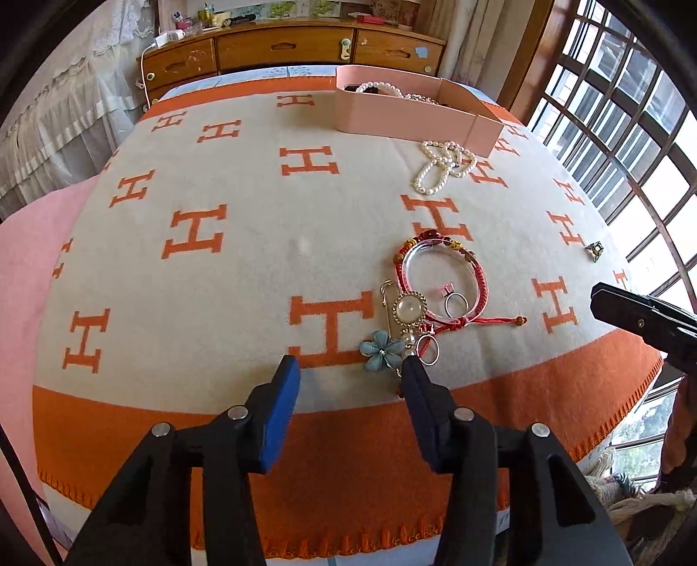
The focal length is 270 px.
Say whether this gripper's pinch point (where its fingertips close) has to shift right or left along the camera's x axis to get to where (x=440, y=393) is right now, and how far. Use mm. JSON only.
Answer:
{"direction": "right", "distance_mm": 33}

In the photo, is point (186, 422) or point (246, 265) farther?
point (246, 265)

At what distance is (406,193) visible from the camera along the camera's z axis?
19.4cm

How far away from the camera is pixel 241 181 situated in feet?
0.606

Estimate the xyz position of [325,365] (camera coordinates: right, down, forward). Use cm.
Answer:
(-1.1, 3.5, 13.0)

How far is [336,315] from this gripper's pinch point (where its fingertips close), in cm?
2.7

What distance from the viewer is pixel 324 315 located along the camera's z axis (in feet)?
0.466

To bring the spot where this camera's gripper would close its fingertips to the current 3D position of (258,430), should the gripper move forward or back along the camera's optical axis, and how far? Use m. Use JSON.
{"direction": "back", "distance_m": 0.060}

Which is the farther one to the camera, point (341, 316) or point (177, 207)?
point (177, 207)

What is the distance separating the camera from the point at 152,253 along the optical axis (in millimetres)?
148

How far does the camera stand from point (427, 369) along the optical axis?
0.133m

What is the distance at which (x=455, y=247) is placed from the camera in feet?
0.542

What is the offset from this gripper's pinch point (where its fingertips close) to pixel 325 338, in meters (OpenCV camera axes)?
(-0.011, -0.013, 0.006)

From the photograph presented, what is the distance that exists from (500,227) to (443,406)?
0.571 feet

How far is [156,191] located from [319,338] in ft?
0.631

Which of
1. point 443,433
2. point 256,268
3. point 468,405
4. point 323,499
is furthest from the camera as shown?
point 256,268

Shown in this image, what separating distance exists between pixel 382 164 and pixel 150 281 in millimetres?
200

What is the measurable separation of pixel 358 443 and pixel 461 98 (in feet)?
1.291

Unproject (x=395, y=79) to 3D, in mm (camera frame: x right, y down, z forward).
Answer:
(64, -285, 264)

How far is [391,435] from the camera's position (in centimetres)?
11.6

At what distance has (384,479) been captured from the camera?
0.105m

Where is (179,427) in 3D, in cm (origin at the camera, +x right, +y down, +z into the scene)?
(-8.6, 6.7, 10.5)

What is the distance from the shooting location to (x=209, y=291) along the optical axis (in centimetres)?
14.1

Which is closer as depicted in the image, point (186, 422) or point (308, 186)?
point (186, 422)

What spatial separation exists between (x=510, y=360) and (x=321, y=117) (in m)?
0.286

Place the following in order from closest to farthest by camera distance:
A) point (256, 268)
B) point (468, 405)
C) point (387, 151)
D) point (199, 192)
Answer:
1. point (468, 405)
2. point (256, 268)
3. point (199, 192)
4. point (387, 151)

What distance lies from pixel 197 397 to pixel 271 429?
0.066 m
